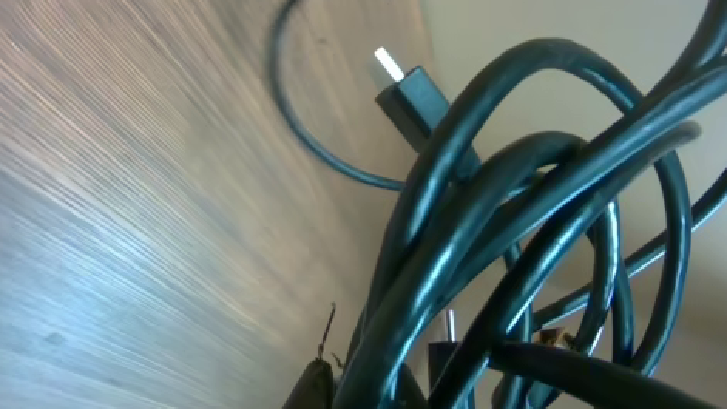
Estimate the depth separation of the spot at pixel [386, 207] relative to the spot at pixel [311, 195].
a) 149 millimetres
b) 72 millimetres
c) 648 millimetres
d) 311 millimetres
a) 149 millimetres

Distance from the spot at pixel [476, 193] to the spot at pixel [414, 312], in millimeters?
22 millimetres

For this photo, is the spot at pixel [414, 312] or the spot at pixel [57, 324] closer to the camera?
a) the spot at pixel [414, 312]
b) the spot at pixel [57, 324]
a) the spot at pixel [414, 312]

